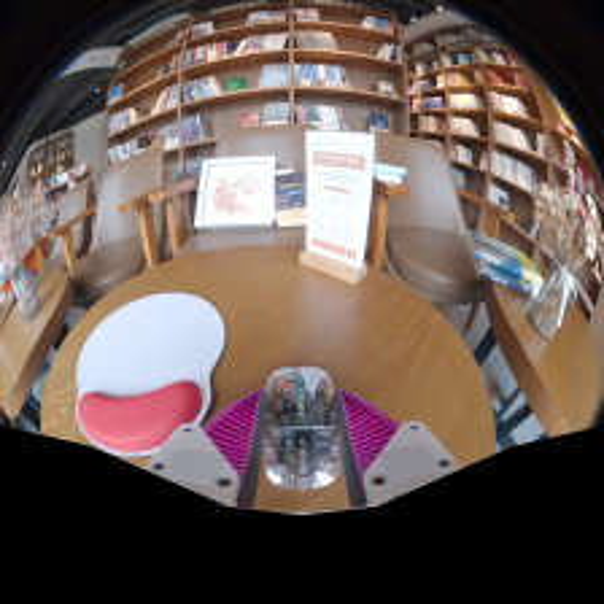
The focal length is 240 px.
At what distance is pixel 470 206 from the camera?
2.067 metres

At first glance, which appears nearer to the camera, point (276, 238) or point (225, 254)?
point (225, 254)

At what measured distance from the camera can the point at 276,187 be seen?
0.806 meters

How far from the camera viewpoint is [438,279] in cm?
57.3

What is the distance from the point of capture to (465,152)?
5.855ft

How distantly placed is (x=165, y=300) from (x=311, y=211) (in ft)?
0.866

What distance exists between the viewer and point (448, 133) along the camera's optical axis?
6.087ft

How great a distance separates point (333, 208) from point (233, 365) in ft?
0.824

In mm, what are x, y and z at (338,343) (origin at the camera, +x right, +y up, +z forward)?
(41, -48, 260)

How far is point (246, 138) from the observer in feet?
2.614

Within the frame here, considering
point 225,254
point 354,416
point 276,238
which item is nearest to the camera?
point 354,416

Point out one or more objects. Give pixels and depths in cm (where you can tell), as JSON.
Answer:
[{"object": "standing sign", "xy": [338, 206], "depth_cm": 31.8}, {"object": "round wooden table", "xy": [378, 324], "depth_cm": 28.4}, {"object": "mouse", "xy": [300, 427]}, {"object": "framed card", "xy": [238, 192], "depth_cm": 80.6}]

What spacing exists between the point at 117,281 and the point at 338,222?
0.719 meters

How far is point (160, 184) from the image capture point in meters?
0.812

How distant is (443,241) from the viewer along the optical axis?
775mm

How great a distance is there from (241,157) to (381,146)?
570 mm

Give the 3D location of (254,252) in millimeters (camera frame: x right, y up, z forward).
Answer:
(-90, 93, 438)

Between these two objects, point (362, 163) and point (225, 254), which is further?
point (225, 254)
